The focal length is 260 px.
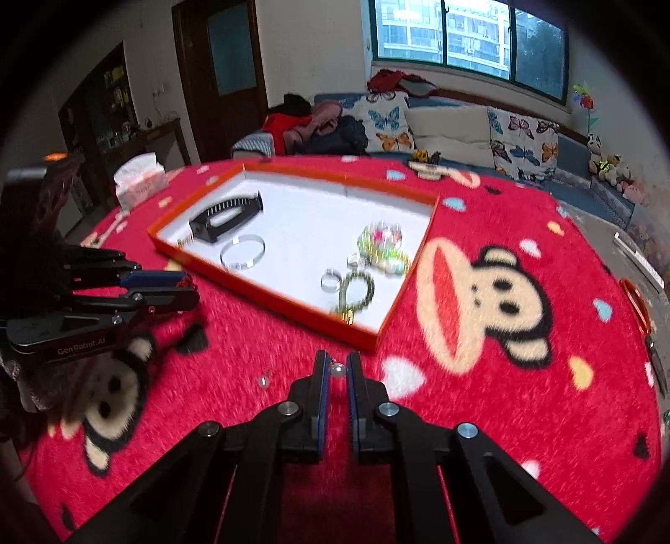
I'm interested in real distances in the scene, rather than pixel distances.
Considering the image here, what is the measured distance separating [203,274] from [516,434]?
0.30m

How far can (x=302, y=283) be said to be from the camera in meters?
0.22

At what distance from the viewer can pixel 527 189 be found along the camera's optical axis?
0.35 meters

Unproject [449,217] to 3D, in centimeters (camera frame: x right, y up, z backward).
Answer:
(13.8, 8.7, -28.2)

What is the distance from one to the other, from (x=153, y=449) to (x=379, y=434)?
164 mm

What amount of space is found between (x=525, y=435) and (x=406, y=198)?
26.2cm

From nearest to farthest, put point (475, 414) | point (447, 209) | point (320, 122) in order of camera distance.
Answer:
point (475, 414), point (447, 209), point (320, 122)

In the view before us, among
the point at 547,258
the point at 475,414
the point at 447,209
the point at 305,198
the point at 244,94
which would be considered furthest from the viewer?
the point at 244,94

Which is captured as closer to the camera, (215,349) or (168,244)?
(215,349)

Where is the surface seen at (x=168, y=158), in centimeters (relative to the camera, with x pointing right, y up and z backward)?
(-181.9, 142.5, -209.2)

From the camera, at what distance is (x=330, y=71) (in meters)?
1.42

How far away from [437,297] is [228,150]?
2.75 m

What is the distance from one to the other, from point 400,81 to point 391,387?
199.4 cm

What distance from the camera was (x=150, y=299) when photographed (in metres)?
0.14

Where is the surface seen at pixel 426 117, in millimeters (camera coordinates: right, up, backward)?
(588, 1110, -1314)

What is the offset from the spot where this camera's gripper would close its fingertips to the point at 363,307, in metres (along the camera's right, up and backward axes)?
(0.020, 0.023, -0.071)

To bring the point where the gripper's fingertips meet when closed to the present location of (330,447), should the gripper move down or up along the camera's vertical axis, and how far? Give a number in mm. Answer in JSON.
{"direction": "down", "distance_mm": 58}

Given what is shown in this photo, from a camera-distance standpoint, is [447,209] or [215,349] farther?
[447,209]

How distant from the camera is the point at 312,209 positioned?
30.3 centimetres

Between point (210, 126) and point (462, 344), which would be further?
point (210, 126)

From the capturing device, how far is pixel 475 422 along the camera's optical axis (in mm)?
132

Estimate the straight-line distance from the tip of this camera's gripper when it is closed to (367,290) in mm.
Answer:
94

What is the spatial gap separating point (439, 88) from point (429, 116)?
0.50 meters

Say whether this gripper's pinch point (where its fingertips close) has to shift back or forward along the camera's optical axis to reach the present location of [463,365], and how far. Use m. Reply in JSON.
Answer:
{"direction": "forward", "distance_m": 0.033}

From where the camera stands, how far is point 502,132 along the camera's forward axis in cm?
118.5

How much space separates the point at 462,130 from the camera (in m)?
1.29

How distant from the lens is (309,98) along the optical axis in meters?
1.59
